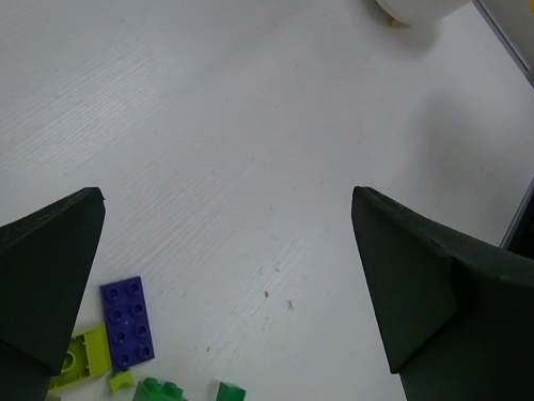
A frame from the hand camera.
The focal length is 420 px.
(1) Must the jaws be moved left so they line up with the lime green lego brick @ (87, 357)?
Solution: Yes
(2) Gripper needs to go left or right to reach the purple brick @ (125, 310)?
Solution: Left
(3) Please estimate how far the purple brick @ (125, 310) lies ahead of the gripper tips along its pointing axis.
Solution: 2.4 cm
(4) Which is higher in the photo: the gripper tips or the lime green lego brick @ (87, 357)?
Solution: The gripper tips
